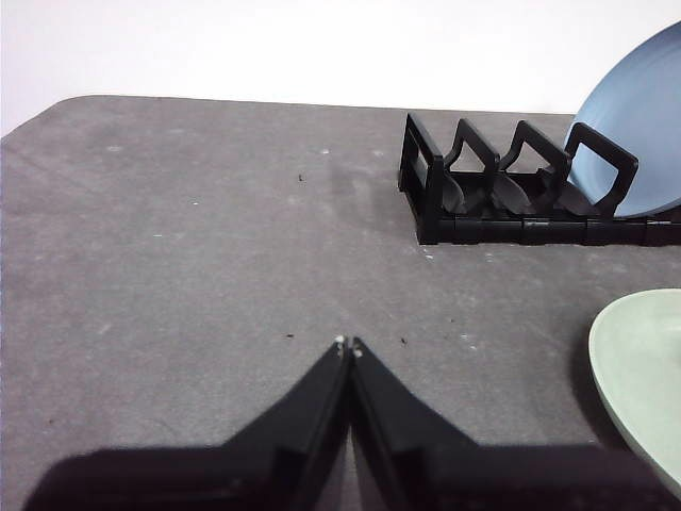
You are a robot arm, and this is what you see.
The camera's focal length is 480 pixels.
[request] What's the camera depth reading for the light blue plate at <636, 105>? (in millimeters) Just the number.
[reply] 491
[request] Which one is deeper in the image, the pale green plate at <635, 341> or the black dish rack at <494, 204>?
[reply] black dish rack
